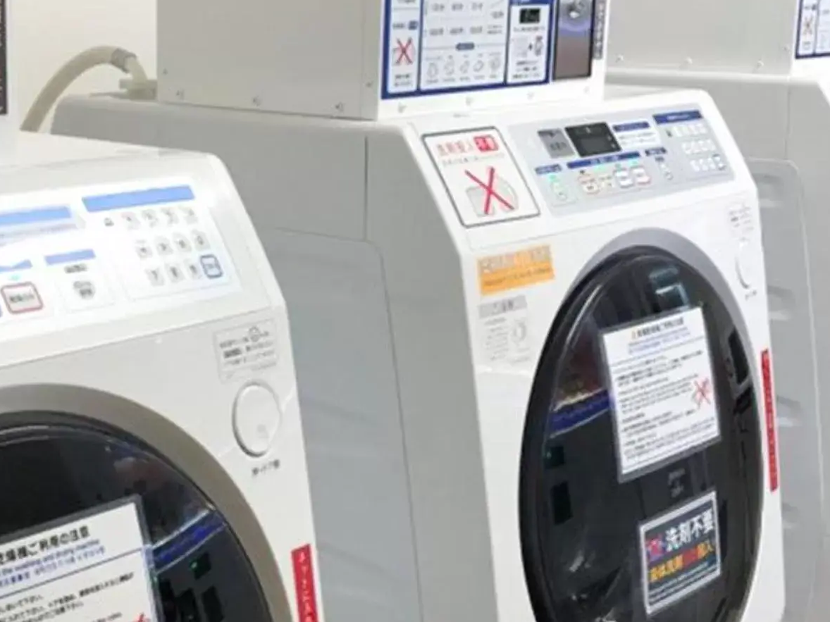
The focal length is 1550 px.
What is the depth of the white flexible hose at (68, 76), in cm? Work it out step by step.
Opposite edges: (22, 122), (155, 82)
Physical size ≈ 18.8 cm
Size in the image = √((155 - 22)² + (122 - 82)²) = 139 px
Distance from the camera = focal length × physical size / size in the image = 1550 × 18.8 / 139 = 209.6 cm
